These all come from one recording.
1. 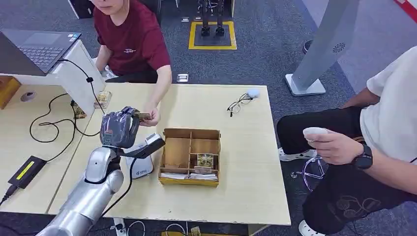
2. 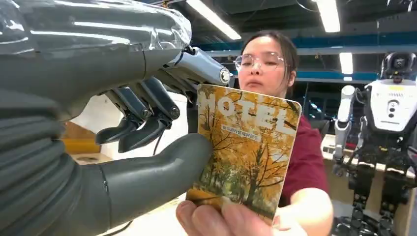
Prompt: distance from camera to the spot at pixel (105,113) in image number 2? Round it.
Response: Around 31 in.

